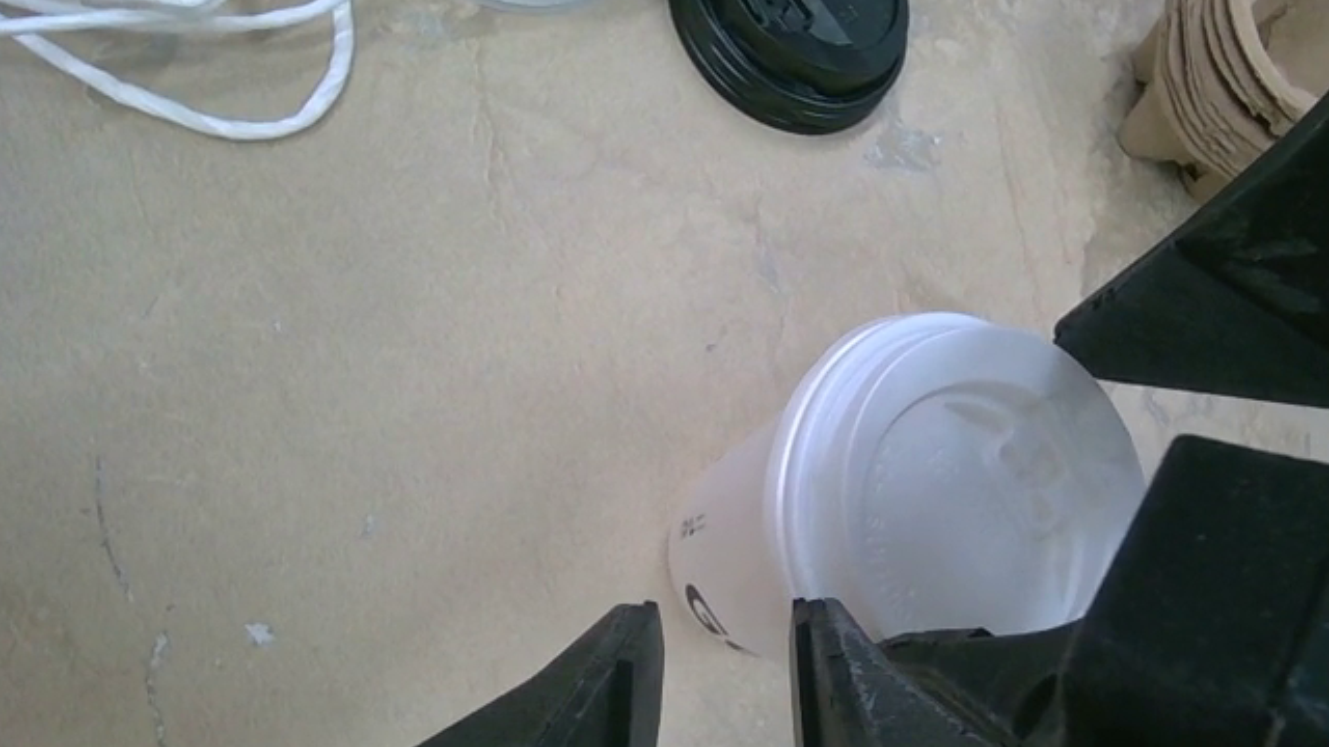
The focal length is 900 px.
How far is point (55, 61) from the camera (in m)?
0.22
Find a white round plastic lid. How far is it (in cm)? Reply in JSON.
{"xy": [985, 449], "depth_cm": 18.0}
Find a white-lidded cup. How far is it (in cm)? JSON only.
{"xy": [925, 501], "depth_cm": 17.4}
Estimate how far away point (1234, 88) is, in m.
0.33
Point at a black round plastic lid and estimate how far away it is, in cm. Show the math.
Position in the image: (790, 25)
Edges: (686, 48), (904, 48)
Apparent span = 904 - 686 = 218 px
Physical span ~ 7.8 cm
Distance = focal length * physical span / apparent span = 900 * 7.8 / 218 = 32.2 cm
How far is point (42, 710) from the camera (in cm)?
20.6
